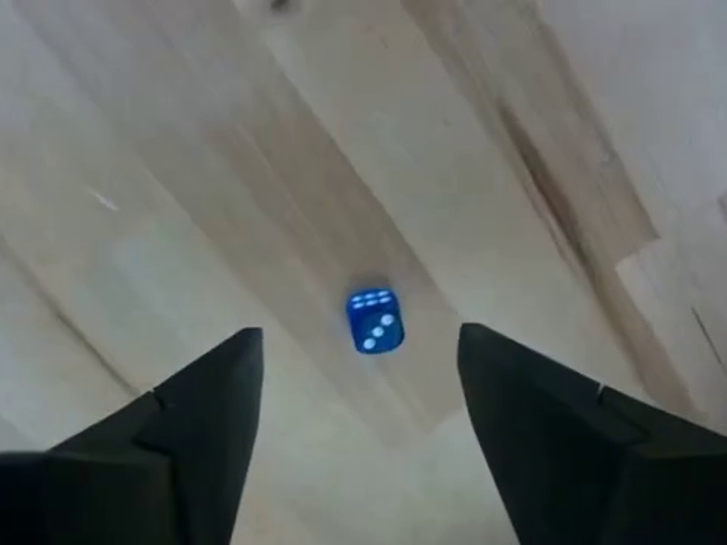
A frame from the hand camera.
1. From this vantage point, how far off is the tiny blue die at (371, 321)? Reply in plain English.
Somewhere near 0.131 m.
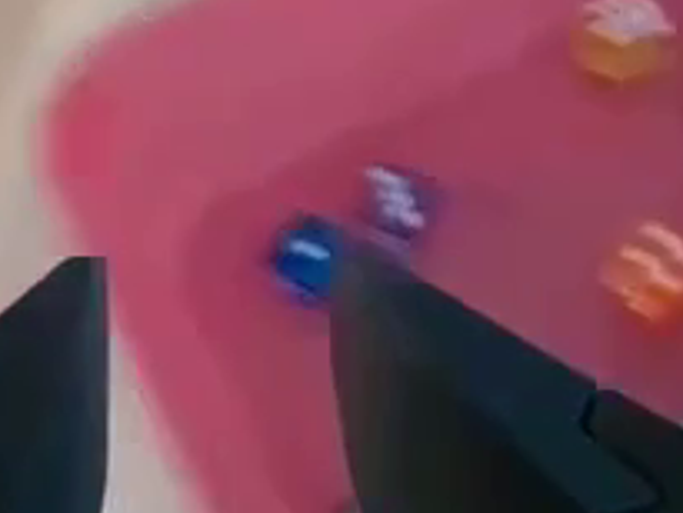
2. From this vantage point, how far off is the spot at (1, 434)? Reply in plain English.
Somewhere near 0.068 m.
